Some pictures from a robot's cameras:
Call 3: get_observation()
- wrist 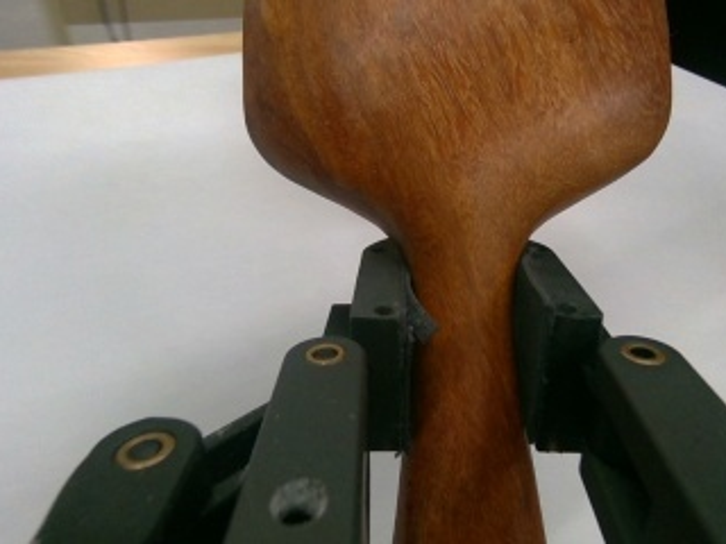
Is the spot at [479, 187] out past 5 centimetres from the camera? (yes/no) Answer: Yes
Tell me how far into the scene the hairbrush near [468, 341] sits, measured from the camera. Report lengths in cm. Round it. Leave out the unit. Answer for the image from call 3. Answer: 8
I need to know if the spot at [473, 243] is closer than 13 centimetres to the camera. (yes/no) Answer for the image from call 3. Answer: Yes
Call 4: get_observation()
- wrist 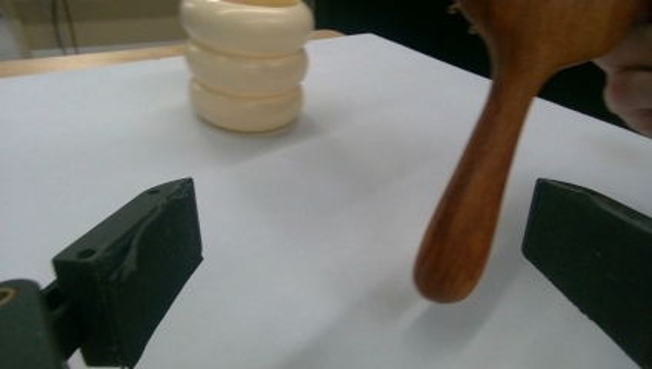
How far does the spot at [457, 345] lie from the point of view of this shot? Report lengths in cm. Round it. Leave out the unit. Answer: 16
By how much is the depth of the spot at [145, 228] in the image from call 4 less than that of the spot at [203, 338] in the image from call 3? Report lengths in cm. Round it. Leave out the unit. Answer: 12
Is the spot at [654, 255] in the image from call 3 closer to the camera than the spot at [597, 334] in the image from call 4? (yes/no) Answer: No
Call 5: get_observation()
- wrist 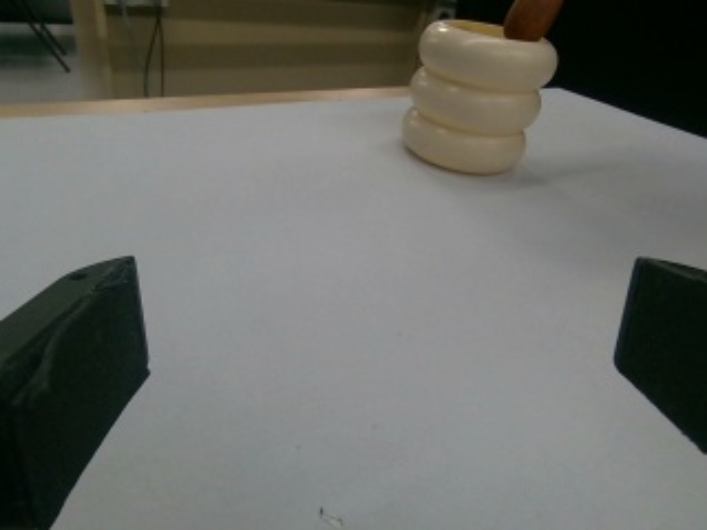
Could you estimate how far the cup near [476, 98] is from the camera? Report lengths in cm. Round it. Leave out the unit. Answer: 35
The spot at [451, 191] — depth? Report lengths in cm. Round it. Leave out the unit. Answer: 35
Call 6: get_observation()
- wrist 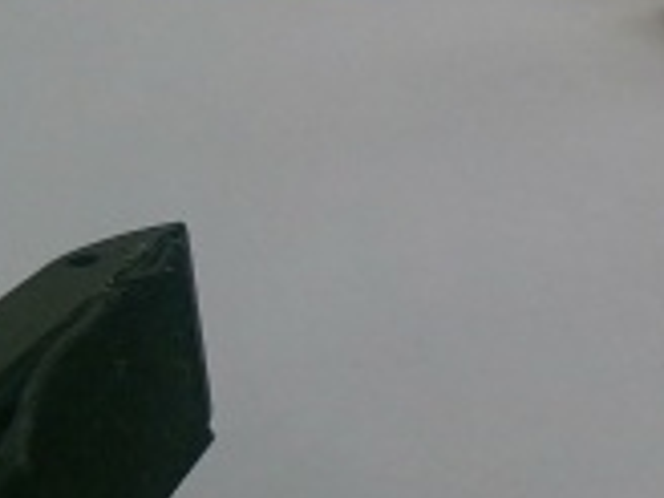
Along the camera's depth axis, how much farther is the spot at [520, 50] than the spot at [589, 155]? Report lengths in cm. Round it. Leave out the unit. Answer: 7
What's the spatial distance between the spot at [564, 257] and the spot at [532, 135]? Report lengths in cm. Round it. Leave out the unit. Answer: 7
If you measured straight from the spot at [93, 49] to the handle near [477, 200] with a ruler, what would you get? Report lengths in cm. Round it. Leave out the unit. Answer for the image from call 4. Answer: 159
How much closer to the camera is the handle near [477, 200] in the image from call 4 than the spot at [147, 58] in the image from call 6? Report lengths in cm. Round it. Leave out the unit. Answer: 21
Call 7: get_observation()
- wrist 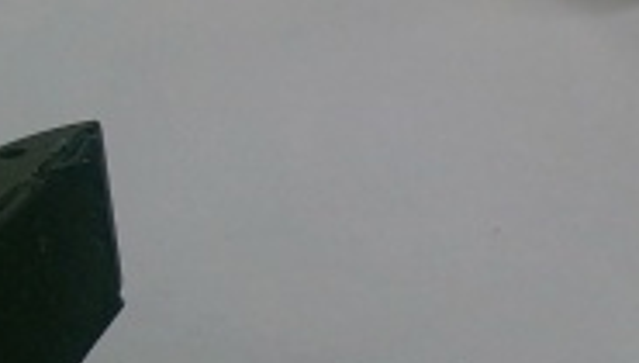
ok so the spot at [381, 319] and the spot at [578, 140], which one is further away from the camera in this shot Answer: spot at [578, 140]
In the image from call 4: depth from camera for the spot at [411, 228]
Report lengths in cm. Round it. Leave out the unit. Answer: 23
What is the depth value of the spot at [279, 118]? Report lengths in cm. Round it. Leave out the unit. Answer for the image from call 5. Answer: 43
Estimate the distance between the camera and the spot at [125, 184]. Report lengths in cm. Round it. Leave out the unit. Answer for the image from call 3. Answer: 25
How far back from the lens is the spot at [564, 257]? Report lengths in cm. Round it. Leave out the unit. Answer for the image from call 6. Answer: 24
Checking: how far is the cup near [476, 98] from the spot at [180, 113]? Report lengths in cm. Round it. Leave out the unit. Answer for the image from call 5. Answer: 24
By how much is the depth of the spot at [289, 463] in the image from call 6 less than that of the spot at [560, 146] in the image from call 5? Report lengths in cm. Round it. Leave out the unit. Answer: 30
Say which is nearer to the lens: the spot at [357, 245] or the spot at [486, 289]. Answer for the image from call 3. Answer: spot at [486, 289]
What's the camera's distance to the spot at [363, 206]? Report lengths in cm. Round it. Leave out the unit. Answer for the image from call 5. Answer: 31
